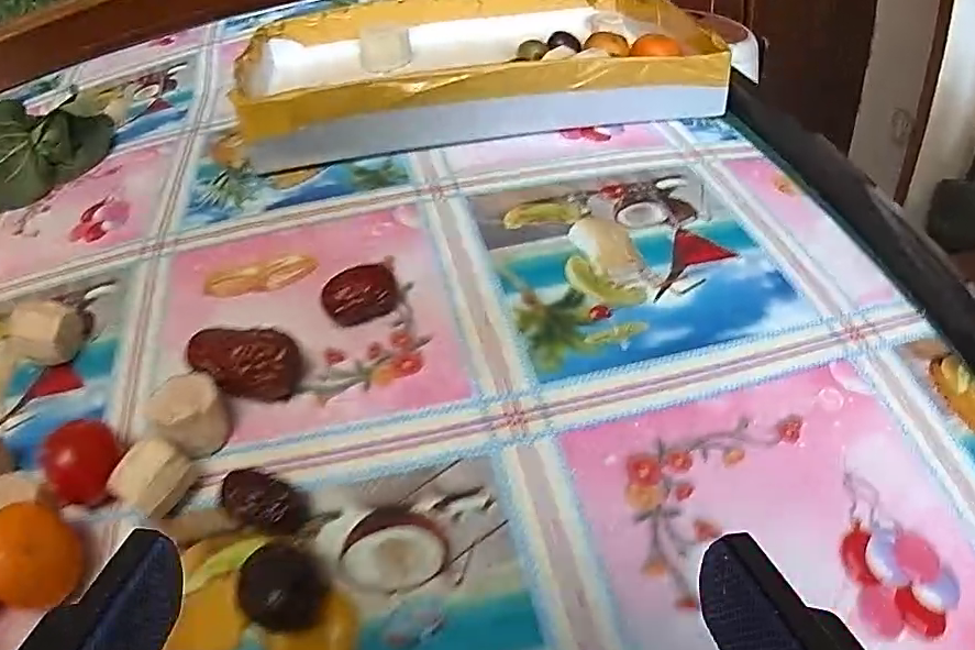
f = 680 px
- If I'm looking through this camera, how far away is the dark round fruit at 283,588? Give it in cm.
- ~17.2 centimetres
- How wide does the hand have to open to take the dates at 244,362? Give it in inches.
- ~1.0 inches
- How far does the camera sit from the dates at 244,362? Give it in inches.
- ~9.1 inches
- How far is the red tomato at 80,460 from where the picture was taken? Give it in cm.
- ~20.0 centimetres
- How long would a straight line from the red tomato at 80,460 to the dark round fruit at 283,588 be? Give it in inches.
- ~3.4 inches
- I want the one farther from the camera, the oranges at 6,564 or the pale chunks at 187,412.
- The pale chunks
